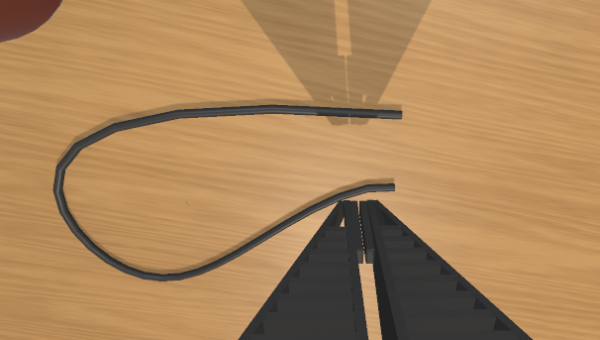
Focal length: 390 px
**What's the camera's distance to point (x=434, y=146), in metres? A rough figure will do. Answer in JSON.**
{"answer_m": 0.15}

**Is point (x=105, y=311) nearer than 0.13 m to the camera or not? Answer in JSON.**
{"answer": false}

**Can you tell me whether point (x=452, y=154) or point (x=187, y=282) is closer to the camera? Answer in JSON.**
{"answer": "point (x=452, y=154)"}

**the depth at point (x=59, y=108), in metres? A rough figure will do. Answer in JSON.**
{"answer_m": 0.15}

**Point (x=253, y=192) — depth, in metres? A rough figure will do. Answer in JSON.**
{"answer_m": 0.17}

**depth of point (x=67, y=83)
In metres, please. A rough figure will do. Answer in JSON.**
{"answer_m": 0.15}

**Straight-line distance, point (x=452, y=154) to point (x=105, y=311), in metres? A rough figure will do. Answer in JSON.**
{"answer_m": 0.18}

